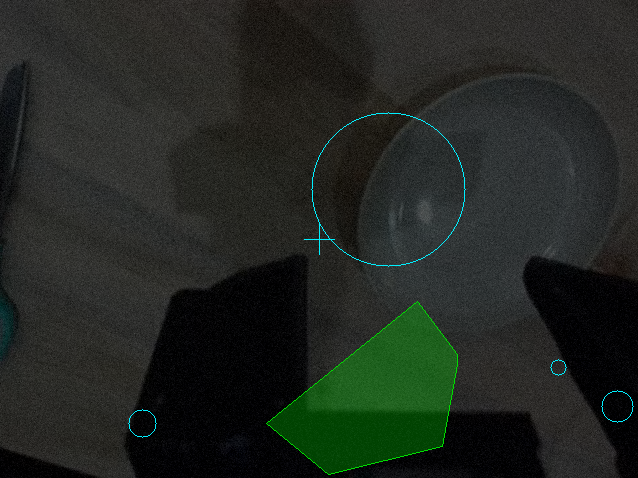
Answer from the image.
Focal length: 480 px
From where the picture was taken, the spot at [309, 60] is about 11 inches away.
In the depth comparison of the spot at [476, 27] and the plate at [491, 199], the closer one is the spot at [476, 27].
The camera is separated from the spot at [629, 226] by 14 inches.
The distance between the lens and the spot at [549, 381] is 17 inches.
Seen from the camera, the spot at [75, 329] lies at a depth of 13 inches.
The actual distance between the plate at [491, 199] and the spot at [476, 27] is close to 4 inches.
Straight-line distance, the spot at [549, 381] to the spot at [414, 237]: 8 inches.
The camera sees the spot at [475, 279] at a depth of 14 inches.
